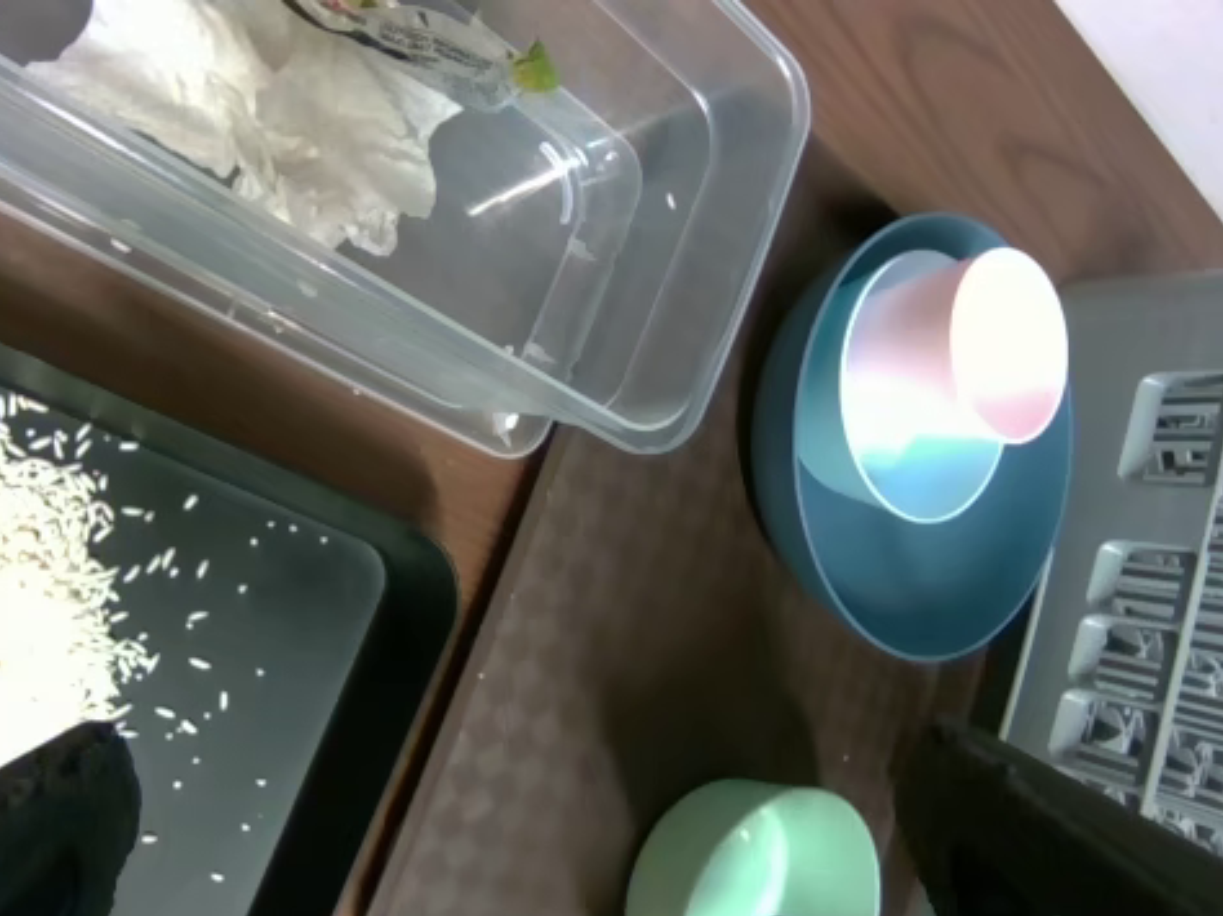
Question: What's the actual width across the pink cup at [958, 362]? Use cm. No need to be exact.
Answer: Close to 9 centimeters.

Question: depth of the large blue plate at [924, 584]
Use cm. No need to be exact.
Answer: The large blue plate at [924, 584] sits about 41 centimeters away.

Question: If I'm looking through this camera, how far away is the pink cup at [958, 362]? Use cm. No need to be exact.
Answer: The camera is 31 centimeters from the pink cup at [958, 362].

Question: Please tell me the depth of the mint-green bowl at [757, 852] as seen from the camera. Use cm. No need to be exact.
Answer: The mint-green bowl at [757, 852] sits about 36 centimeters away.

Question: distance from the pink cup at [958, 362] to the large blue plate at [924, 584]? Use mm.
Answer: Roughly 146 millimeters.

